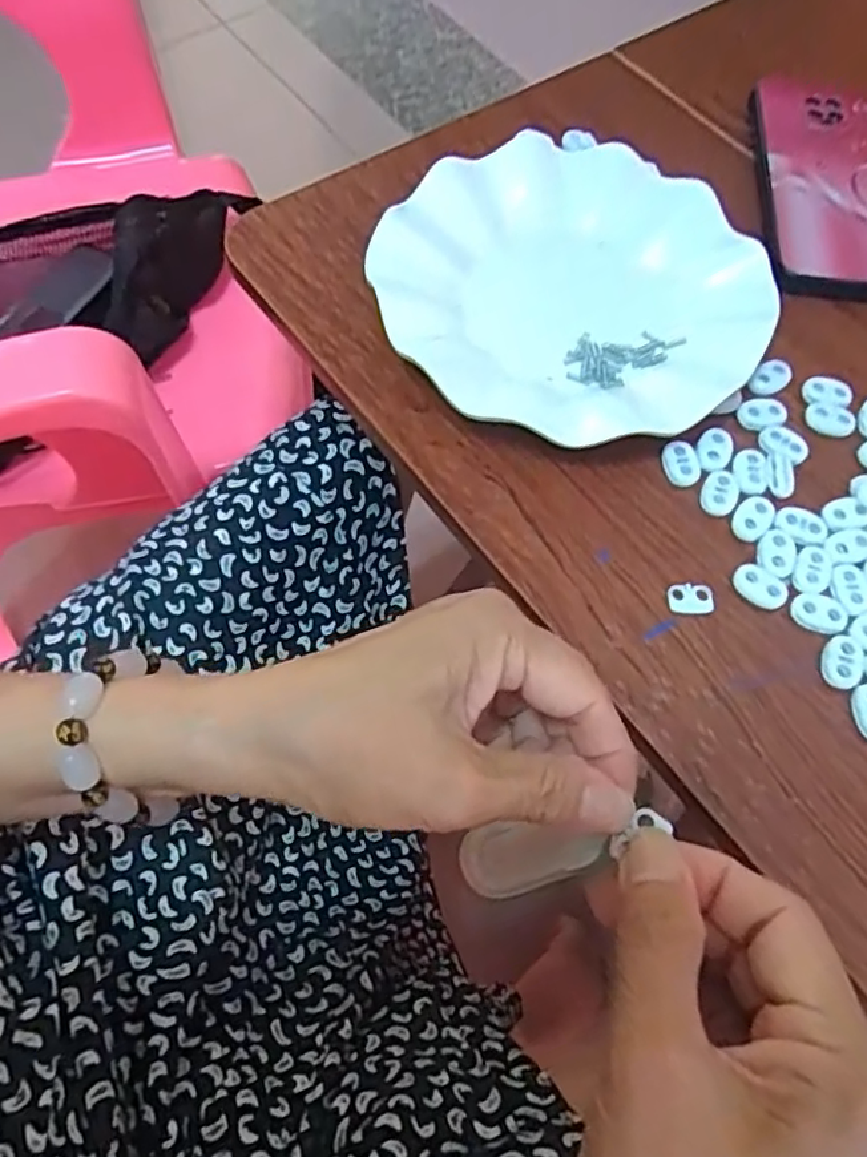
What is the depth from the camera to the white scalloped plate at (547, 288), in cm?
38.6
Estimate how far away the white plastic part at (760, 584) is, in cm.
33.0
